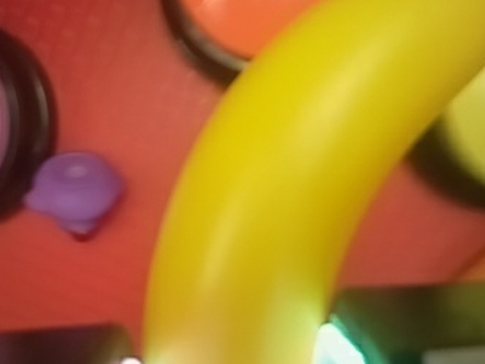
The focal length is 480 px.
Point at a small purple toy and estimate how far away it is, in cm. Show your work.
Location: (76, 187)
Endpoints: (56, 219), (96, 155)
Size in the image = √((96 - 56)² + (219 - 155)²) = 75 px
Real size ≈ 2.8 cm
Depth = focal length × real size / size in the image = 480 × 2.8 / 75 = 17.9 cm
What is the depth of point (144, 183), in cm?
19.3
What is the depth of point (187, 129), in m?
0.192
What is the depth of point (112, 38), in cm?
18.8
